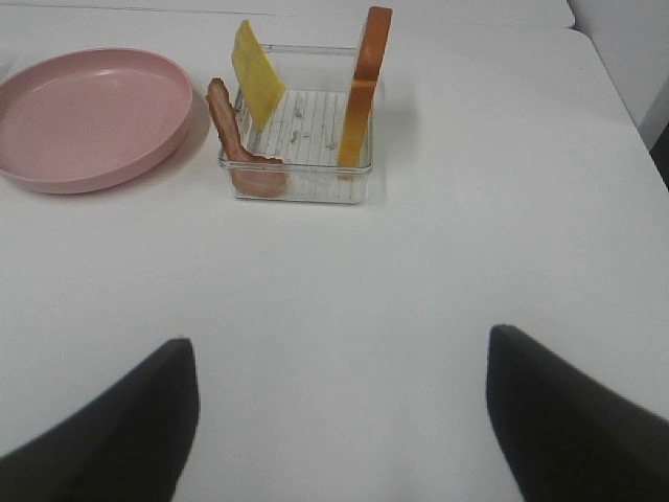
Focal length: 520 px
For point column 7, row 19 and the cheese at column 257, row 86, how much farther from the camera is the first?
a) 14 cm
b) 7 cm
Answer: a)
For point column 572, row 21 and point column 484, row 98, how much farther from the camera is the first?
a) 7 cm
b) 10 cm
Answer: b)
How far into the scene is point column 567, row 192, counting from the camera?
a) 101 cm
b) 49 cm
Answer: b)
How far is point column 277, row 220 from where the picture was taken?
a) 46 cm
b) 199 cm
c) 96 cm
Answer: a)
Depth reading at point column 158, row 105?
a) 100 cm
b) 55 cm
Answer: b)
